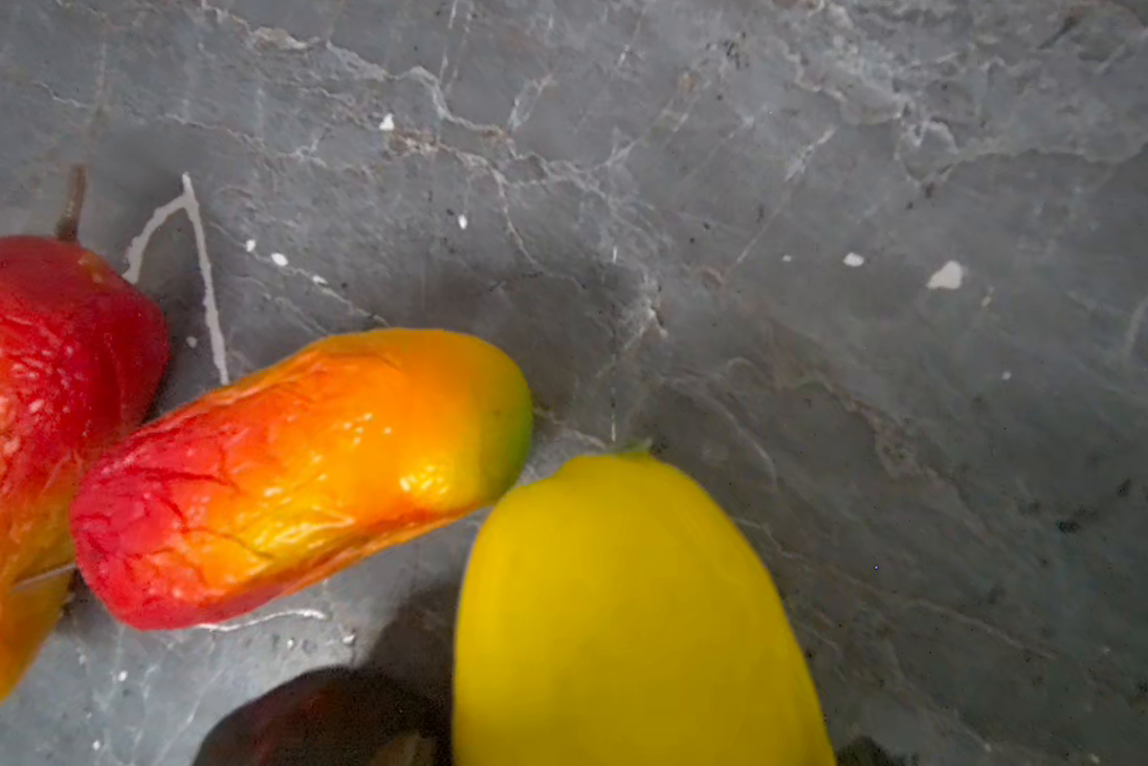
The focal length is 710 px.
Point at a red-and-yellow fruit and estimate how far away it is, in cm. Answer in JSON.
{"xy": [368, 440], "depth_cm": 10.3}
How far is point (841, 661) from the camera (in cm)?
12.6
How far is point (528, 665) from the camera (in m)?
0.09
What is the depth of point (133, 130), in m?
0.15
